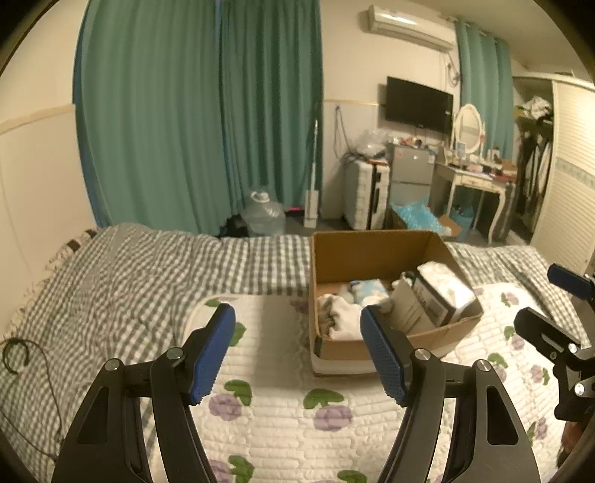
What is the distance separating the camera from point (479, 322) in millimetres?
311

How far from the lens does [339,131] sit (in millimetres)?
1849

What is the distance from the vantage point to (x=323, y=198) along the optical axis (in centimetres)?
218.3

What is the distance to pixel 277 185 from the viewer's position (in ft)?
7.224

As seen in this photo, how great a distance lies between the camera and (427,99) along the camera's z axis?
1.519m

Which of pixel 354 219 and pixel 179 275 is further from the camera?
pixel 354 219

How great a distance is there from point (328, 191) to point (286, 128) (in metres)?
0.722

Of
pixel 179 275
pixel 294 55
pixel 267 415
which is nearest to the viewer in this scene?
pixel 267 415

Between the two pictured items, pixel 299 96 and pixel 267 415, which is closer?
pixel 267 415

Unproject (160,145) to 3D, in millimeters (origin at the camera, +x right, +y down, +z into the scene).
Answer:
(-748, -584, 1024)

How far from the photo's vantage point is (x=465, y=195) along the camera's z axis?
188.5 centimetres

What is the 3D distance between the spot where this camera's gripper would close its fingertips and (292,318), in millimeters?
238

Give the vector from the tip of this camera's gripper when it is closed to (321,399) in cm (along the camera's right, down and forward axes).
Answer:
(3.4, 15.7, 11.9)

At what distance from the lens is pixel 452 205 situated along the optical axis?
1880 mm

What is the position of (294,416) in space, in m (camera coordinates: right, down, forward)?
(-0.001, 0.207, 0.232)

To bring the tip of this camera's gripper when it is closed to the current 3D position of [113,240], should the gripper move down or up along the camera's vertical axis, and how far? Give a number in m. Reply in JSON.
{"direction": "up", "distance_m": 0.066}

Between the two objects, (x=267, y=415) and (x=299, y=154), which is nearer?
(x=267, y=415)

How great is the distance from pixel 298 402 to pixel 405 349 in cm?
23.3

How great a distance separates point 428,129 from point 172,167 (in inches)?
86.08

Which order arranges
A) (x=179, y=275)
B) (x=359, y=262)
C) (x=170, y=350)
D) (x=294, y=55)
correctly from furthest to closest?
(x=294, y=55) > (x=179, y=275) > (x=359, y=262) > (x=170, y=350)

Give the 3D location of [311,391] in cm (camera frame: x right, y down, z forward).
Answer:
(2.2, 18.4, 25.9)

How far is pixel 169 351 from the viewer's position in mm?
74

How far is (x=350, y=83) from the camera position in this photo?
160.4 cm

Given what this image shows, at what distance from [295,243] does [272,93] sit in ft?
6.157

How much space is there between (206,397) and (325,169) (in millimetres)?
2070

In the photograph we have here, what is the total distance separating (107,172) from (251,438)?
102.7 cm

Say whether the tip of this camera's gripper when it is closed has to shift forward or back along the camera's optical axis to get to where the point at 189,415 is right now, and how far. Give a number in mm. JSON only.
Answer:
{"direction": "back", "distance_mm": 80}
